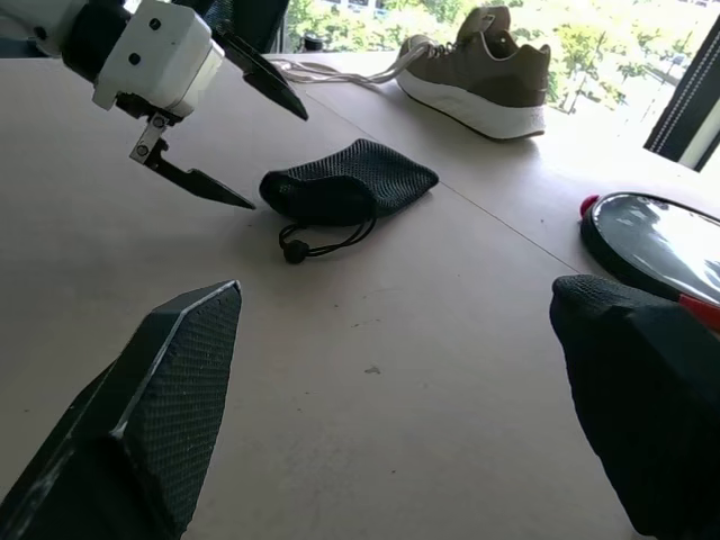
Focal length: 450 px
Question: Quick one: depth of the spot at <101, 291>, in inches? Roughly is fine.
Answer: 10in.

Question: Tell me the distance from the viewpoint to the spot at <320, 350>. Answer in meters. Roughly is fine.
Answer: 0.24m.

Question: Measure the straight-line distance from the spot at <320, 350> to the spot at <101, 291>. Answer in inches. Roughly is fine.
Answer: 5in.

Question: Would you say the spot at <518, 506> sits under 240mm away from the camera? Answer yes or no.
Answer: Yes.

